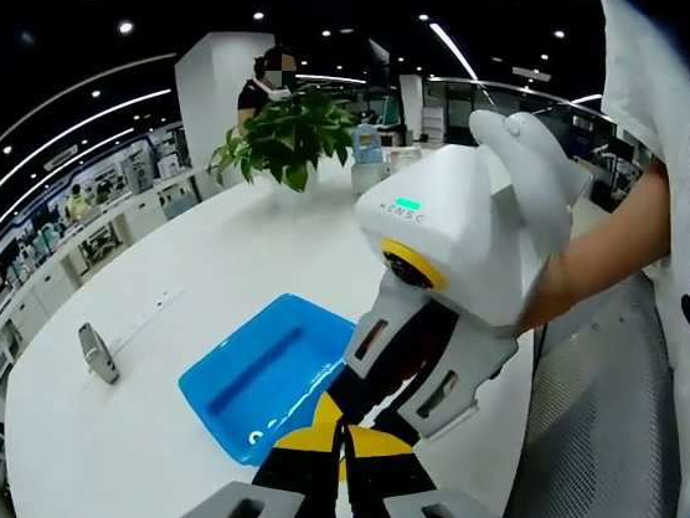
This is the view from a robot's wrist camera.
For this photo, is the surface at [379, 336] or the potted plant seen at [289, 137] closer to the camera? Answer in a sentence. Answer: It looks like the surface at [379, 336] is nearer.
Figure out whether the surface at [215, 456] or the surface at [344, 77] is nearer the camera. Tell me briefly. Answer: Looks like the surface at [215, 456].
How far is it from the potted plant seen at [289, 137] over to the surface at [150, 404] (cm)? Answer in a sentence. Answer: It's about 55.1 cm.
